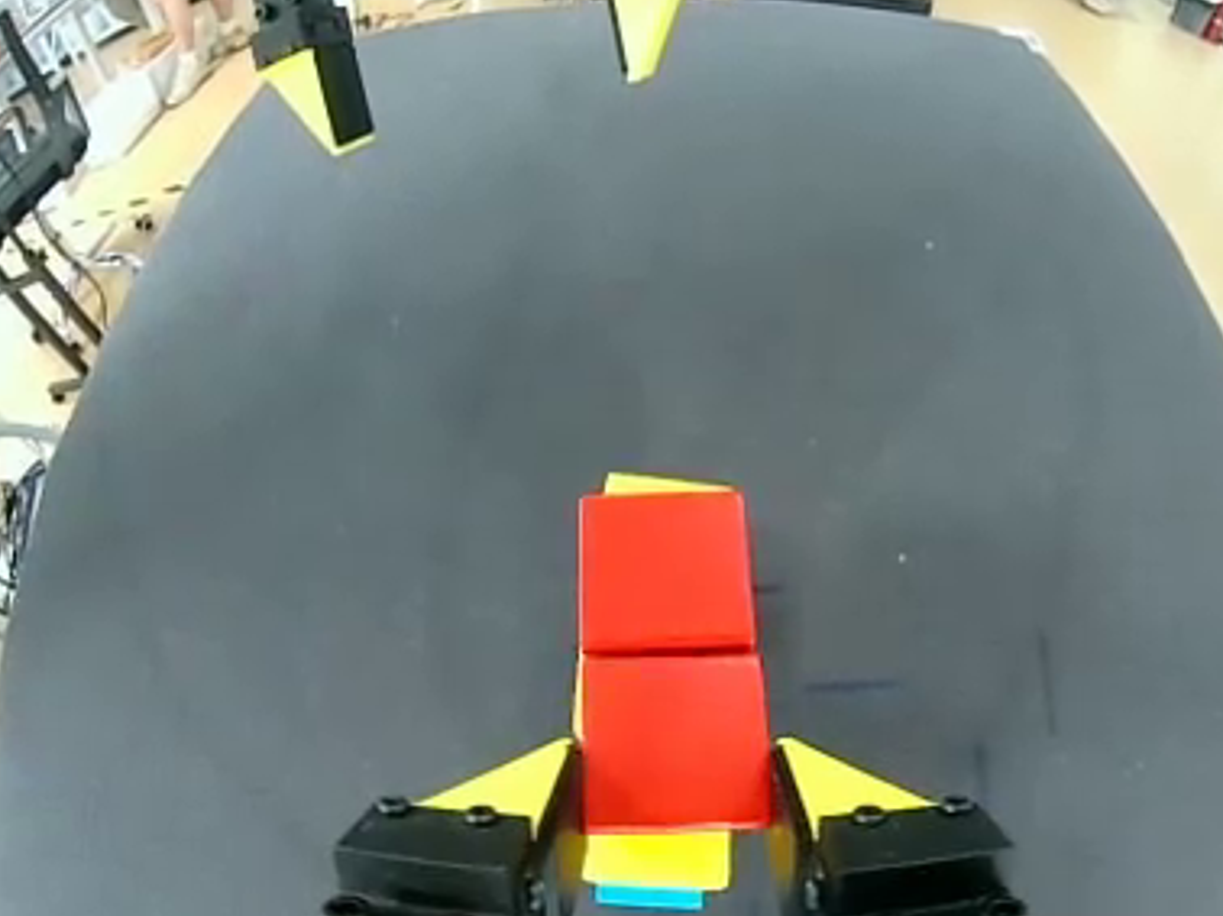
[INFO] true width of the red cube at (661, 555): 28 mm
[INFO] the red cube at (661, 555) observed depth: 116 mm
